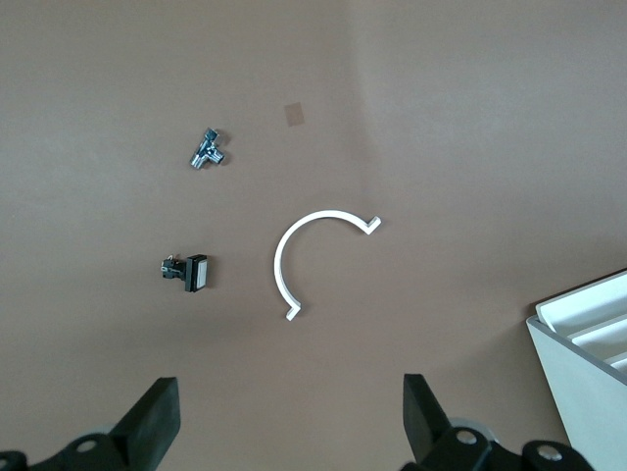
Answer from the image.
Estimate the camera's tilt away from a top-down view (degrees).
8
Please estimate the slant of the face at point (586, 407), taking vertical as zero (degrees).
1
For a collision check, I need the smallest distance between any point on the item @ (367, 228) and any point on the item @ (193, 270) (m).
0.099
